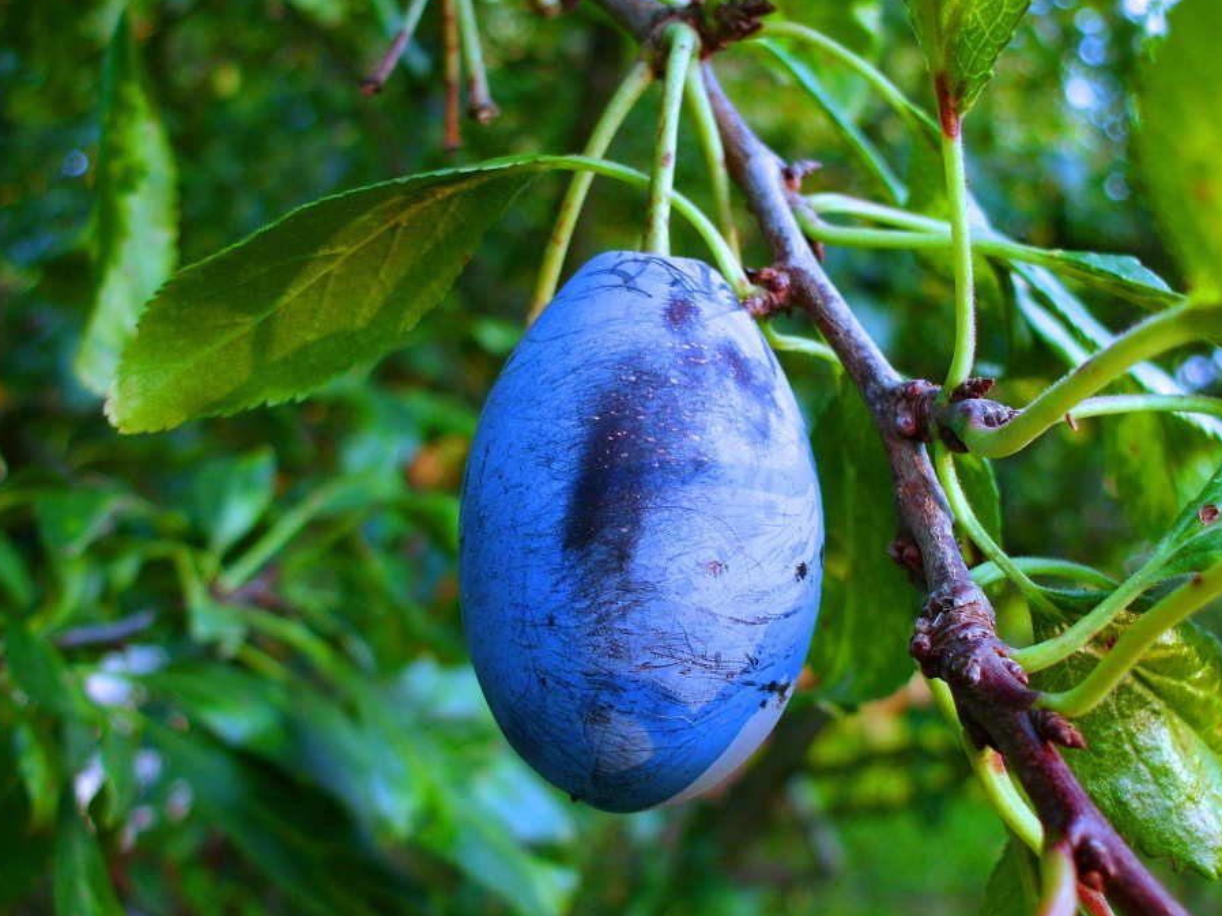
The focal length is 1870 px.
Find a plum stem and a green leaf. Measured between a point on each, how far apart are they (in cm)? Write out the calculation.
Plum stem: at (584, 183), depth ~ 15.9 cm
Green leaf: at (308, 296), depth ~ 15.8 cm
Difference across the image ~ 2.5 cm
Depth difference = 15.9 - 15.8 = 0.1 cm
Distance = sqrt(difference across the image**2 + depth difference**2) = sqrt(2.5**2 + 0.1**2) = 2.5 cm
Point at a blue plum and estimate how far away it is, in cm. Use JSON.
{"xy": [640, 536], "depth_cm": 13.8}
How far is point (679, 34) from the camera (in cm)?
15.6
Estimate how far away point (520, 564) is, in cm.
14.2
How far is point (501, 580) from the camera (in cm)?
14.3
